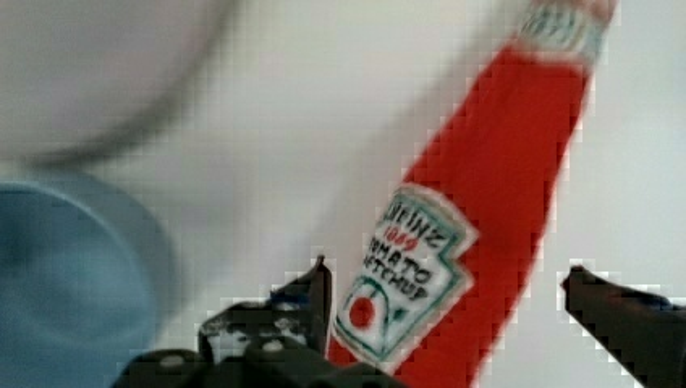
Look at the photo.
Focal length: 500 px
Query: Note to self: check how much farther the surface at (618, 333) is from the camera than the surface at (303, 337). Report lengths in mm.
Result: 28 millimeters
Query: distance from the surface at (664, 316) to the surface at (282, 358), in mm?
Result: 94 millimeters
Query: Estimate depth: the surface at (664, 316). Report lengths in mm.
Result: 123 millimeters
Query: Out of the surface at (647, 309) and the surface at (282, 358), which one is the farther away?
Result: The surface at (647, 309)
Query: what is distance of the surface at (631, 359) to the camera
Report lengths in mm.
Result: 134 millimeters
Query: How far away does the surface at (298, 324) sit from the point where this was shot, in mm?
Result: 113 millimeters
